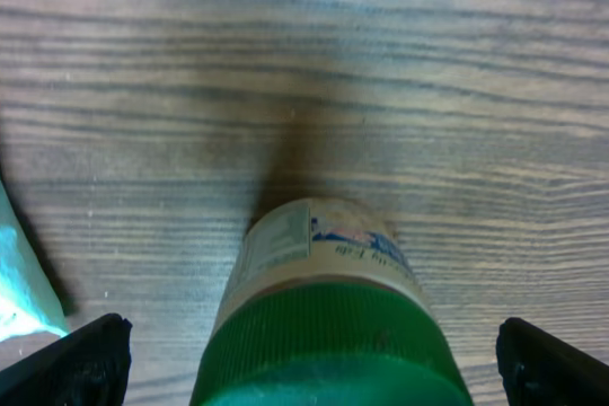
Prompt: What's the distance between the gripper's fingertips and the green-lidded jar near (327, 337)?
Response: 2.5 cm

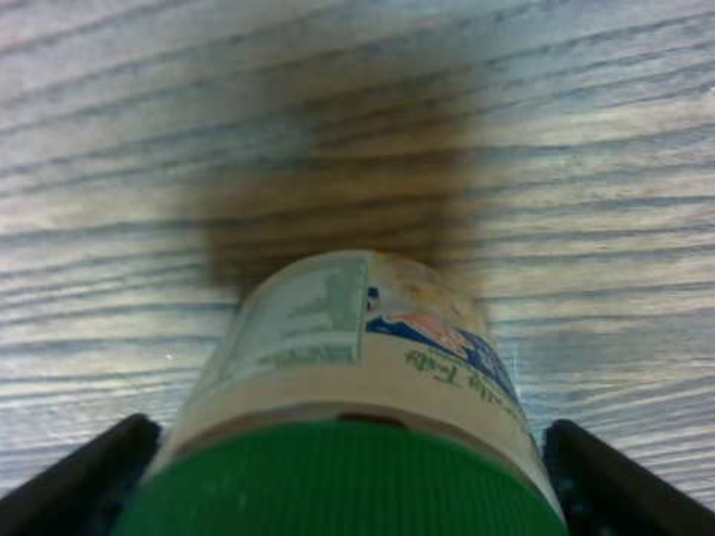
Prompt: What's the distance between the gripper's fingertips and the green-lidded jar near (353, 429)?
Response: 3.7 cm

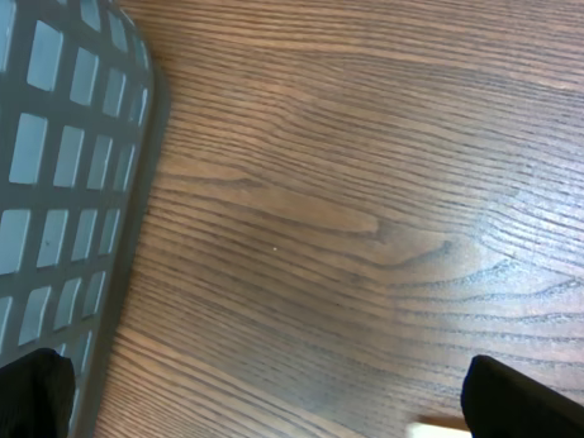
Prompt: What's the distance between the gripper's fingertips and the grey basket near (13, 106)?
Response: 12.3 cm

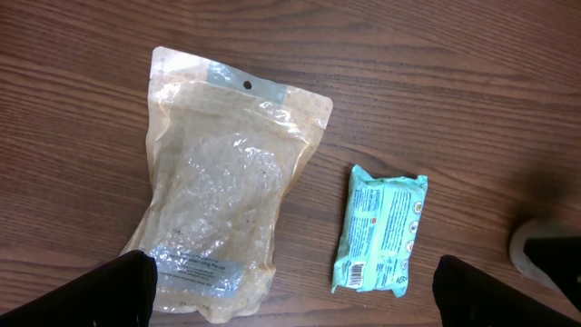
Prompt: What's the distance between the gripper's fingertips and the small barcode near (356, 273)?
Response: 21.6 cm

